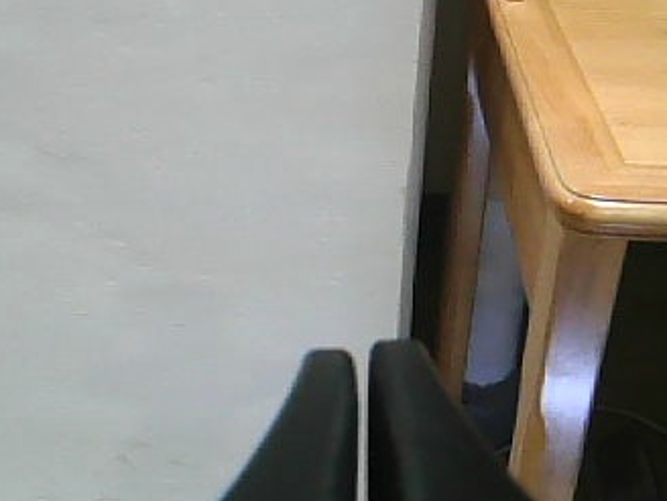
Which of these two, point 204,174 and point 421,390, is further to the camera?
point 204,174

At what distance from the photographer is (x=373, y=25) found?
0.78 meters

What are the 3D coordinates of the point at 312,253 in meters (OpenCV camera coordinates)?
(-0.019, 0.003, 0.910)

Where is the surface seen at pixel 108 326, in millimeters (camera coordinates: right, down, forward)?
(-209, 71, 961)

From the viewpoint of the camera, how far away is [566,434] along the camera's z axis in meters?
0.67

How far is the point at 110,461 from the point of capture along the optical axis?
1061 mm

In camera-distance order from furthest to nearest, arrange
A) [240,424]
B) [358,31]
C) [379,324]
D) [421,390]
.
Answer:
[240,424]
[379,324]
[358,31]
[421,390]

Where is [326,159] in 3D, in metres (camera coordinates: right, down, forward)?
(-0.006, -0.077, 0.852)

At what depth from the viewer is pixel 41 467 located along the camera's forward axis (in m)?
1.07

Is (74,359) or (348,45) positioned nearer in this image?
(348,45)

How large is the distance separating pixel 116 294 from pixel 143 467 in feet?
0.72

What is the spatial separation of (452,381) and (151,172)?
55.0 cm

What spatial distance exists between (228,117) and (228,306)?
19.8cm

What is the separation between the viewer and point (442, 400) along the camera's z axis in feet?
0.34

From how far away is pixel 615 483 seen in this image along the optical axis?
53.14 inches

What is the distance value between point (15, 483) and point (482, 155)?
587mm

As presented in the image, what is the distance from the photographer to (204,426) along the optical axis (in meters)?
1.03

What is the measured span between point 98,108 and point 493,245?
0.53 metres

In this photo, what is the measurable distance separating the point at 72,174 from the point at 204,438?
323mm

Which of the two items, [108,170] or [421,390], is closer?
[421,390]

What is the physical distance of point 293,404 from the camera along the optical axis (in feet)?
0.34

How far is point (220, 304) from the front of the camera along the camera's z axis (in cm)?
94.4

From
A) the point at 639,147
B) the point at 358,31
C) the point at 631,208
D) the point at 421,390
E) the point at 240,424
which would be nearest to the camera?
the point at 421,390
